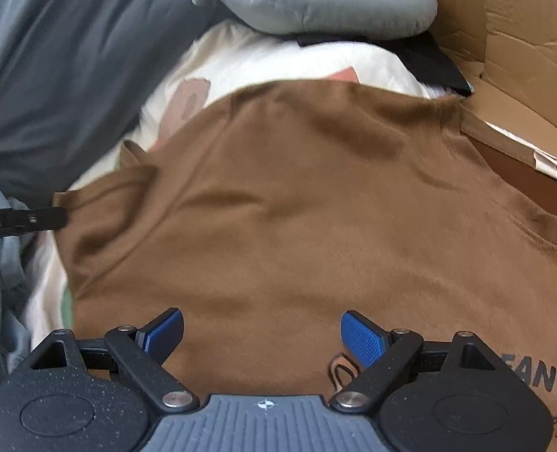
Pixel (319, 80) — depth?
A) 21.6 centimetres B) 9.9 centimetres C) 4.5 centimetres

A)

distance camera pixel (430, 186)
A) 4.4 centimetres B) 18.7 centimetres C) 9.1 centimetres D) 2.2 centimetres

B)

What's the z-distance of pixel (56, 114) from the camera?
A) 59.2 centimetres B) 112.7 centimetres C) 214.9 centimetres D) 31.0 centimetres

D)

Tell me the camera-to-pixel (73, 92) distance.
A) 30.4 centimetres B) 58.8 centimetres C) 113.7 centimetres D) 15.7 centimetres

A)

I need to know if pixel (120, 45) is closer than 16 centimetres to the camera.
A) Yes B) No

B)

